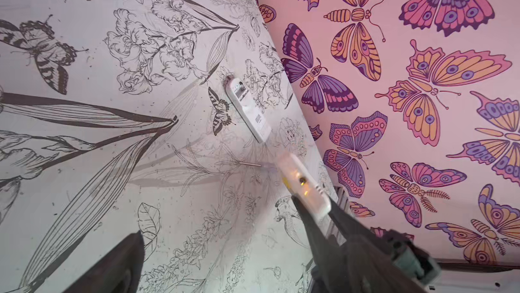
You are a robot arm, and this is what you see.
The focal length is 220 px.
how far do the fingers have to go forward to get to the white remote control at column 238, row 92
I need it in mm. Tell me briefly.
381 mm more.

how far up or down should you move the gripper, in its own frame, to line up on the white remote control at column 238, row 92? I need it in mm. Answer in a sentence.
It's 64 mm down in the gripper's frame.

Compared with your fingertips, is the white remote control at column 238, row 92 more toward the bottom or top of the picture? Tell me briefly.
The white remote control at column 238, row 92 is nearer the top of the picture than the fingertips.

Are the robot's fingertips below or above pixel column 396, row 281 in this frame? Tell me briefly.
The robot's fingertips appear above pixel column 396, row 281 in the frame.

